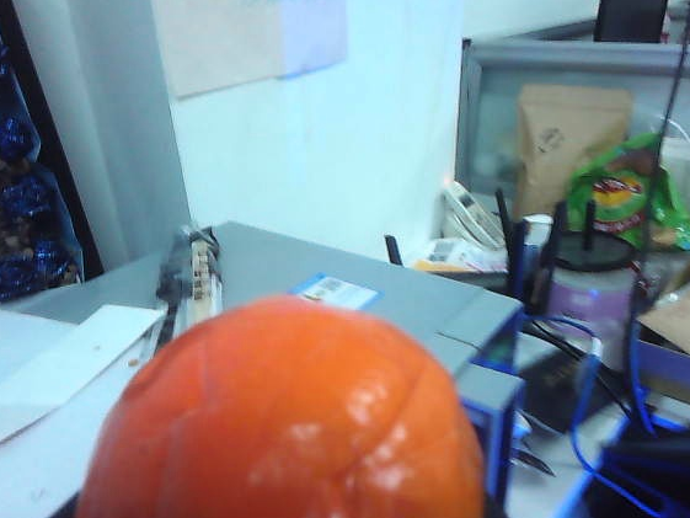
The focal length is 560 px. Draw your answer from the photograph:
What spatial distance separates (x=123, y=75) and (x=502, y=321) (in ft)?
1.695

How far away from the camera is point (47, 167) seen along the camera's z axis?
0.604 metres

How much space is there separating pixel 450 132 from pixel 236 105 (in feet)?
1.640

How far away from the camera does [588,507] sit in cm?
82.5

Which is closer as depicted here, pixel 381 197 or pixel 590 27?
pixel 381 197

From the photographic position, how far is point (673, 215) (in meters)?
0.876

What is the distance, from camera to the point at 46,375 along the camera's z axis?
347mm

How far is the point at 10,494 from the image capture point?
0.870ft

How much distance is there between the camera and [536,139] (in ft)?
3.399

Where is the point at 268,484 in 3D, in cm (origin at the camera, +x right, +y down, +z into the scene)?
(-1.0, 2.9, 7.2)

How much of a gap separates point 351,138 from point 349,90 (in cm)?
6.9

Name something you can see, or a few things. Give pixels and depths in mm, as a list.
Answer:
- orange [284,438]: 75 mm

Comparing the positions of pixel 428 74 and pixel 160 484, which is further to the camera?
pixel 428 74

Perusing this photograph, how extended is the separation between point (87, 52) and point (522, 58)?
31.20 inches

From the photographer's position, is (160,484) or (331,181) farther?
(331,181)

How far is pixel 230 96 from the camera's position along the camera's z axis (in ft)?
2.187

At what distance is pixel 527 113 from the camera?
1.056 metres

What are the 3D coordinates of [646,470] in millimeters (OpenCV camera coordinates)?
(149, 105, 277)
